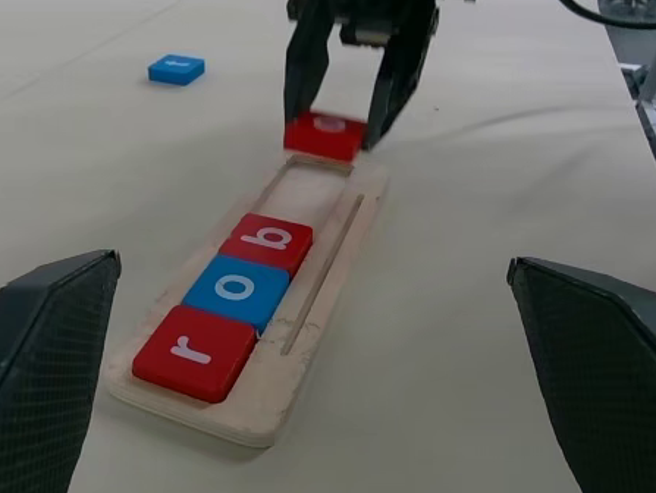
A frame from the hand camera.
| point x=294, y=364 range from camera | 0.18 m |
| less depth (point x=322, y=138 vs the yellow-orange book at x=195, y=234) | no yellow-orange book visible |
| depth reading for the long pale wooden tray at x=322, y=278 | 0.22 m |
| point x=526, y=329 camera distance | 0.10 m |
